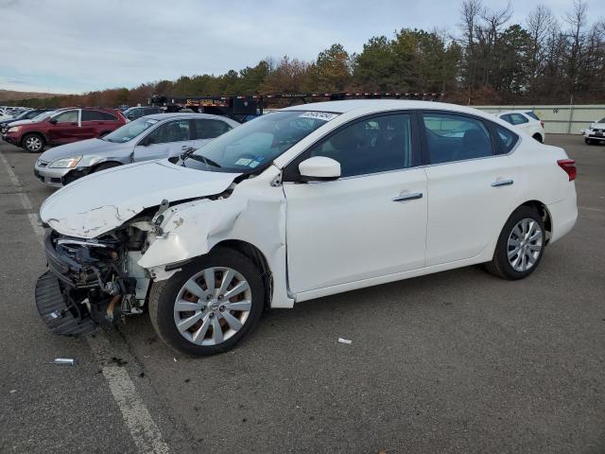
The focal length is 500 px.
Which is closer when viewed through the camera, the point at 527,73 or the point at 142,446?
the point at 142,446

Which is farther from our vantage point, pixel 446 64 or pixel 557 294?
pixel 446 64

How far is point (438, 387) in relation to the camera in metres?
3.04

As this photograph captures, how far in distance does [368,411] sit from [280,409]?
498 millimetres

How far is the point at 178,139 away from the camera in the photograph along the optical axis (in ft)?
30.2

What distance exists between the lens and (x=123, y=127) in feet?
33.1

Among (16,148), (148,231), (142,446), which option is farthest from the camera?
(16,148)

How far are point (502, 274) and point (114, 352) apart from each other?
3.50 meters

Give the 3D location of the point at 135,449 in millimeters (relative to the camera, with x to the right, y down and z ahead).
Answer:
(-834, 1113, 2477)

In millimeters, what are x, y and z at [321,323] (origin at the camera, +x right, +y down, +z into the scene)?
(153, 759, 3918)

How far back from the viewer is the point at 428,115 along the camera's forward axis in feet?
13.8

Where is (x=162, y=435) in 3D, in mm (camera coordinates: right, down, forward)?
(-733, 1089, 2586)

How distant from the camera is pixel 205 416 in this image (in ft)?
9.00

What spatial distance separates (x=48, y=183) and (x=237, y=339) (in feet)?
24.1

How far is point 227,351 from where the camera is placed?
11.2 ft

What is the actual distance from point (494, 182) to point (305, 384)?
8.33ft

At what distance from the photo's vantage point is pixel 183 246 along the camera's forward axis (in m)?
2.99

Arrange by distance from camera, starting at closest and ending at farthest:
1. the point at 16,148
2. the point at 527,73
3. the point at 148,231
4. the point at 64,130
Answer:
the point at 148,231
the point at 64,130
the point at 16,148
the point at 527,73

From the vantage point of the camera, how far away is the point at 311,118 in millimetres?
3977

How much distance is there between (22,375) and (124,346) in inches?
25.3

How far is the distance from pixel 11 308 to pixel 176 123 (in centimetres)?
572

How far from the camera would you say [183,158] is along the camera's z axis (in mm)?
4348

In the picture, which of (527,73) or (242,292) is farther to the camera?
(527,73)
